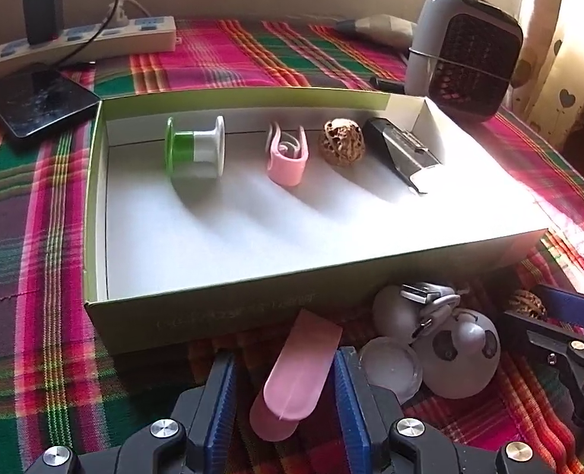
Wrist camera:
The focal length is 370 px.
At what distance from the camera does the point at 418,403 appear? 14 cm
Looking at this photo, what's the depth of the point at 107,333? 11 cm
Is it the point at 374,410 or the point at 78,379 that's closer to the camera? the point at 374,410
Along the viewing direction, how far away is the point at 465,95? 32 cm
